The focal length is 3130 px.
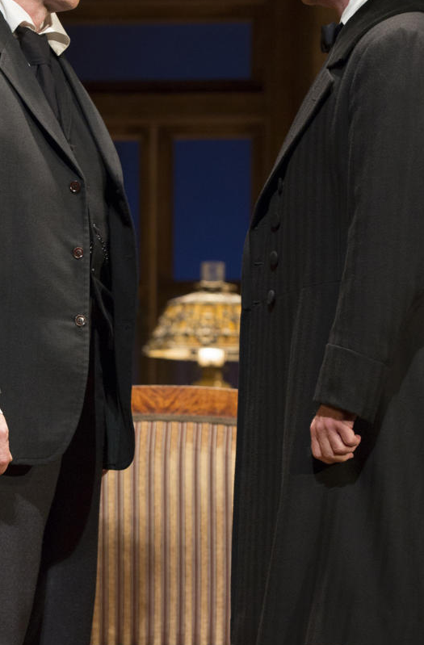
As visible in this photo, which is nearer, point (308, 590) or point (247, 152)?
point (308, 590)

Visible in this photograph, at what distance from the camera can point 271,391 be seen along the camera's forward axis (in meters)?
4.87

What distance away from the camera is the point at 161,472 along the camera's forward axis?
6320 mm

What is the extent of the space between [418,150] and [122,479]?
79.5 inches

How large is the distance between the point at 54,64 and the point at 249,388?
2.20ft

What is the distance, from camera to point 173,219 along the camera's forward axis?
13138 millimetres

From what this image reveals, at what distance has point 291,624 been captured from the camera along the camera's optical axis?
448cm

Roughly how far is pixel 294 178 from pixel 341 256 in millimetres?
254

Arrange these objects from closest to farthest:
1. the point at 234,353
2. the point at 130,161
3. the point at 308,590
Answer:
the point at 308,590 < the point at 234,353 < the point at 130,161

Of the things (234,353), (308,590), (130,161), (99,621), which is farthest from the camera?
(130,161)

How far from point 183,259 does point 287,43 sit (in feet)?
3.64

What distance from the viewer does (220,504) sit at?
6282mm

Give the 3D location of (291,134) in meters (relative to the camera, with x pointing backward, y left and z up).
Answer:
(-4.86, -0.12, 0.29)

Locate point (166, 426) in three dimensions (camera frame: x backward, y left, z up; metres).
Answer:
(-6.49, 0.09, -0.22)

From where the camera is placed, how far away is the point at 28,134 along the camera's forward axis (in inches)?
193

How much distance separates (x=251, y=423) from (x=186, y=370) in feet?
25.5

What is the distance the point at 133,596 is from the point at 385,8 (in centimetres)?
185

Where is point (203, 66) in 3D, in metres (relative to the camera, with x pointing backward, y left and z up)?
(-13.19, 0.03, 1.08)

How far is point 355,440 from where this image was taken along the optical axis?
4.42m

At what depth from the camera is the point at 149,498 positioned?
20.6 feet

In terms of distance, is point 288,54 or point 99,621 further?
point 288,54

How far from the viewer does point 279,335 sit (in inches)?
191

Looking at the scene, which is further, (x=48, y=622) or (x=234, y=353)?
(x=234, y=353)
